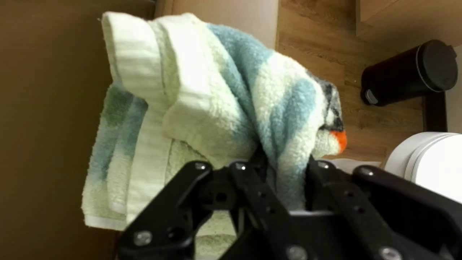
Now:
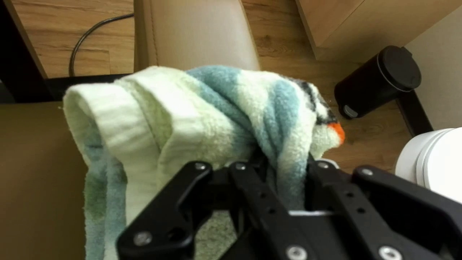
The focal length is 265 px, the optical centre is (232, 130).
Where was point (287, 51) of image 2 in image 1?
[329, 18]
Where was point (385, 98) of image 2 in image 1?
[410, 93]
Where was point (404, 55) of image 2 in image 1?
[447, 54]
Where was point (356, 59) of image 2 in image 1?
[397, 48]
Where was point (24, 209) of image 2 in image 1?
[46, 63]
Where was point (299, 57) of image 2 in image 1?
[339, 28]
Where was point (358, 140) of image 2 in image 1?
[369, 127]
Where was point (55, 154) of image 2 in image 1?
[81, 26]
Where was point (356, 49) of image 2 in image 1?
[401, 36]
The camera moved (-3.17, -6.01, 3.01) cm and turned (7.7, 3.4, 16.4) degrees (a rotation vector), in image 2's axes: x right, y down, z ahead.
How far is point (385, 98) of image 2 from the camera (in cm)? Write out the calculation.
Same point in image 1: (410, 93)
Lens distortion: small
With the camera's turn undone = (410, 93) rotated by (-7.7, -3.4, -16.4) degrees = (373, 85)
Disparity in y = 85 − 98 = -13 px
Pixels from centre = 85 − 130 = -45 px
Depth = (focal length × move down − pixels from centre × move ahead) ÷ disparity = (265 × (-6.01) − (-45) × 3.01) ÷ (-13) = (-1592.65 − (-135.45)) ÷ (-13) = -1457.2 ÷ (-13) = 112.1 cm
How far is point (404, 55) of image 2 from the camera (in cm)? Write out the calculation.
Same point in image 1: (447, 54)
Lens distortion: small
With the camera's turn undone = (447, 54) rotated by (-7.7, -3.4, -16.4) degrees = (392, 43)
Disparity in x = 392 − 404 = -12 px
Pixels from centre = 392 − 232 = 160 px
Depth = (focal length × move right − pixels from centre × move ahead) ÷ disparity = (265 × (-3.17) − 160 × 3.01) ÷ (-12) = (-840.05 − 481.6) ÷ (-12) = -1321.65 ÷ (-12) = 110.1 cm
